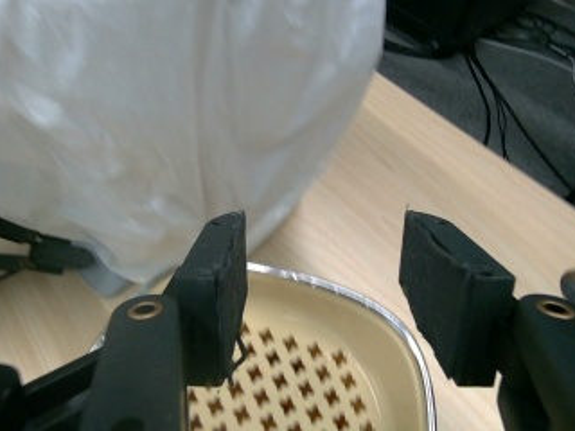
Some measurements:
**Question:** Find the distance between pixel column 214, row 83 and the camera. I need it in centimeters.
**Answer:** 15.9 cm

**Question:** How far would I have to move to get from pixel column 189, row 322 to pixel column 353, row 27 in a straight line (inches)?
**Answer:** 6.4 in

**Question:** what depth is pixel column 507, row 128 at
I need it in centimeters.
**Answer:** 145.5 cm

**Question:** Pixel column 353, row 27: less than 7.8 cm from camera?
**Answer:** no

